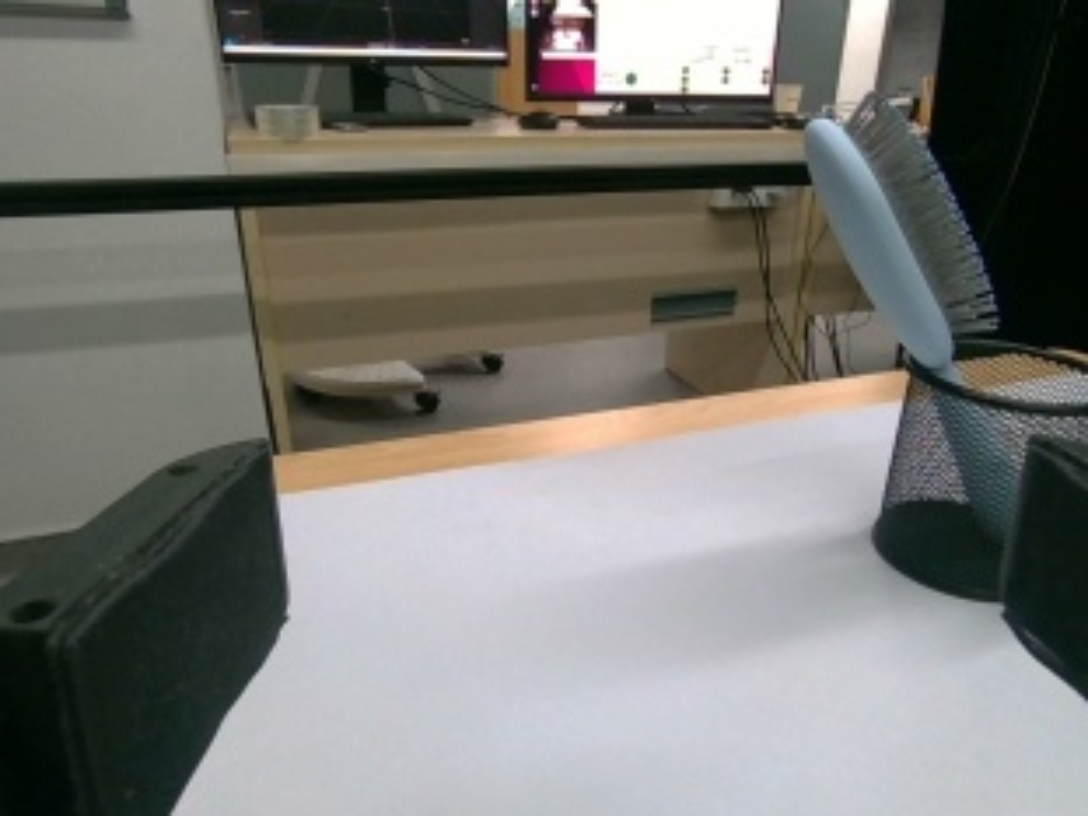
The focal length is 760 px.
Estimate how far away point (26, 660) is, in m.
0.055
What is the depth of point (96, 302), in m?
1.249
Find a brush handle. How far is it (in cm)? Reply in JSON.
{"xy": [844, 183], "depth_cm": 28.7}
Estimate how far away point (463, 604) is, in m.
0.339
